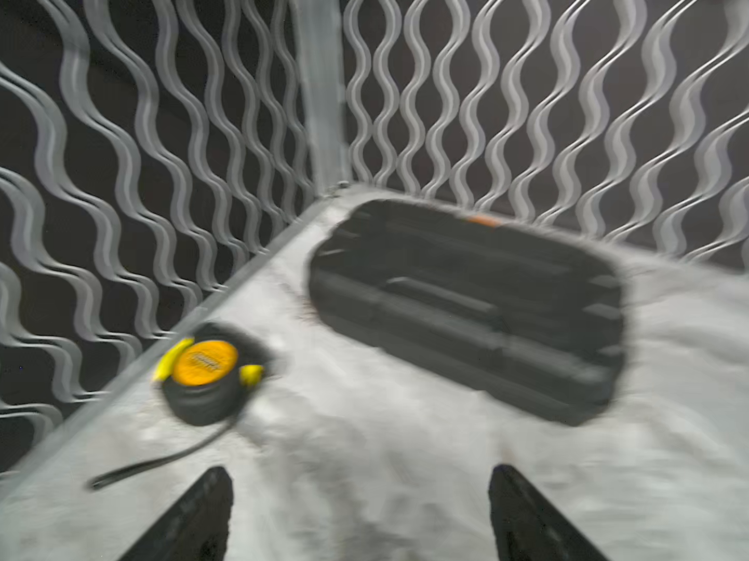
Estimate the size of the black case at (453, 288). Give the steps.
True size ≈ 24.0 cm
Opposite edges: (330, 237), (624, 359)
Size in pixels = sqrt((624 - 330)^2 + (359 - 237)^2) = 318 px
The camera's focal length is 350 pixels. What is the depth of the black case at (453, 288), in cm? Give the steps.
Depth = focal length * true size / size in pixels = 350 * 24.0 / 318 = 26.4 cm
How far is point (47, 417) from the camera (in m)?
0.30
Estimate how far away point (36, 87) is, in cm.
24.3
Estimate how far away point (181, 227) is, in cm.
37.1
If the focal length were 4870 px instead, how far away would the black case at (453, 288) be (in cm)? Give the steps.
Depth = focal length * true size / size in pixels = 4870 * 24.0 / 318 = 367.5 cm
